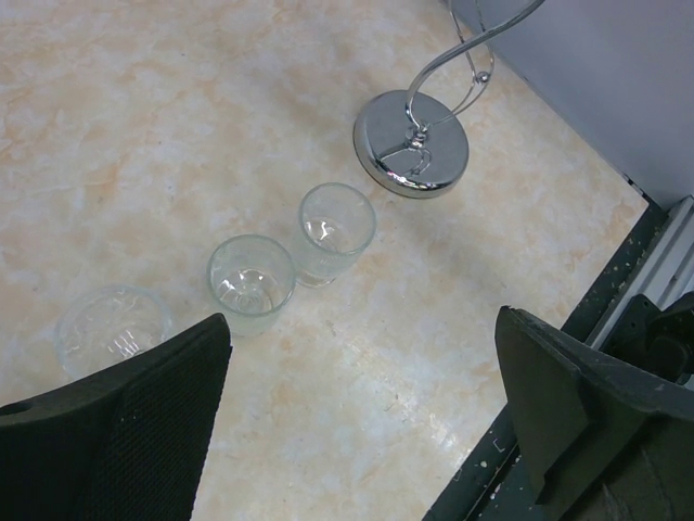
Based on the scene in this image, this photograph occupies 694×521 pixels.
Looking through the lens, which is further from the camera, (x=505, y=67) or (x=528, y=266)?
(x=505, y=67)

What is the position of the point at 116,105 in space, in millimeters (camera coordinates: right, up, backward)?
(-246, 165, -510)

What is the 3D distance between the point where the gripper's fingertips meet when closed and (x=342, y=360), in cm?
33.2

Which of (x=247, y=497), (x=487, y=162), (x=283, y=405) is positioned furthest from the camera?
(x=487, y=162)

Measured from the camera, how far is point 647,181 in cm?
68.1

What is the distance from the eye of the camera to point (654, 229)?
64.9 cm

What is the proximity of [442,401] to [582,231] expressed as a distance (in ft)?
1.012

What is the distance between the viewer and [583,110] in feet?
2.223

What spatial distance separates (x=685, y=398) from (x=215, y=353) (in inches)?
4.34

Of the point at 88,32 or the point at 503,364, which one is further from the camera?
the point at 88,32

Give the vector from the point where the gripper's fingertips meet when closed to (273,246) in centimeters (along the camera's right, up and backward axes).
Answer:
(-6.5, 3.0, -22.9)

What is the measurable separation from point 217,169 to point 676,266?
2.010 feet

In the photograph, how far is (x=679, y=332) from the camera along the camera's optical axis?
430mm

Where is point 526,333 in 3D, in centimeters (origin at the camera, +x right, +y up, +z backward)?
(4.7, -1.9, -12.0)

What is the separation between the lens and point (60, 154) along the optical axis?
1.565ft

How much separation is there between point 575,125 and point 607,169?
0.081 meters

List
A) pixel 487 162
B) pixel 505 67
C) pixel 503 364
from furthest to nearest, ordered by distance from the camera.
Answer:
pixel 505 67
pixel 487 162
pixel 503 364

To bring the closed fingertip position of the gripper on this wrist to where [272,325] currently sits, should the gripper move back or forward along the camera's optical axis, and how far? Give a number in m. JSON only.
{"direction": "forward", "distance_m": 0.315}

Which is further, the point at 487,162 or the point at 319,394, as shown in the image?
the point at 487,162

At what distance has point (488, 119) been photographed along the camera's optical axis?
63.5cm

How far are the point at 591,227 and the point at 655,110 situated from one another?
200mm

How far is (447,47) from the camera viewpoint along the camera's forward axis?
26.14 inches

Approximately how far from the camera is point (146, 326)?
1.439 feet

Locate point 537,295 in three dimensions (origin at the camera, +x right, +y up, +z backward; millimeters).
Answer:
(229, -42, -553)

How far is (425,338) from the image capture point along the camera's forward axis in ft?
1.642

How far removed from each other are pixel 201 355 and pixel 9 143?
18.65 inches

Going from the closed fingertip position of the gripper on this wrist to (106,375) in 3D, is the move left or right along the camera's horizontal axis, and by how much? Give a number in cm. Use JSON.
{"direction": "left", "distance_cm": 5.6}
